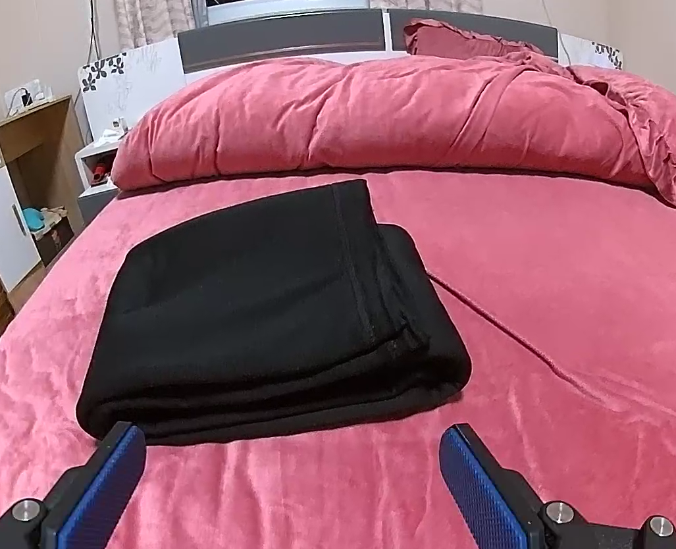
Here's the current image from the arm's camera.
Operator: How far off is the point at [292, 289] from whoever took this picture?
Robot: 12.7 inches
Operator: How far off is the point at [365, 130] from whoever took this picture?
Robot: 26.8 inches
Operator: How far off is the point at [486, 54] from whoever took this picture?
Robot: 62.1 inches
Operator: How far off is the point at [390, 125] from whoever took this picture?
Robot: 26.6 inches
Operator: How far off is the point at [6, 310] from whoever took this picture?
Robot: 45.6 inches
